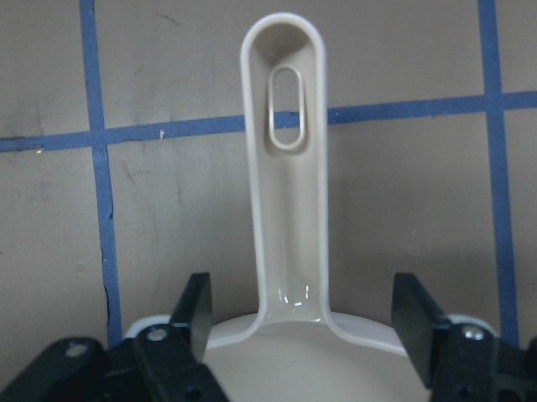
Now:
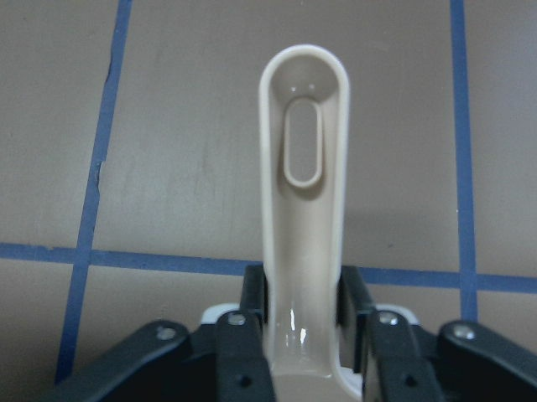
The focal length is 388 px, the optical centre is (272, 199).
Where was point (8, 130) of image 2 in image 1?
out of view
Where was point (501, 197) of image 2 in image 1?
out of view
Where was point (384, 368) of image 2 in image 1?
on the gripper
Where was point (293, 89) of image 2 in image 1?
moved
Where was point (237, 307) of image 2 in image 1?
on the gripper
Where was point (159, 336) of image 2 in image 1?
on the gripper
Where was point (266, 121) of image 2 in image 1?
moved
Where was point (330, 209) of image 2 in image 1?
moved
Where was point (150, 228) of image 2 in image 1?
out of view
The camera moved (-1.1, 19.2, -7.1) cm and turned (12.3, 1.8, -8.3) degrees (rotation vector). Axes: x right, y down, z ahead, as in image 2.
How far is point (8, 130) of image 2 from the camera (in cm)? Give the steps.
In image 1: out of view, so can't triangulate
Depth ≈ 28.1 cm
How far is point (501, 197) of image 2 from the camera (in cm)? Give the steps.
In image 1: out of view, so can't triangulate
Depth ≈ 25.0 cm
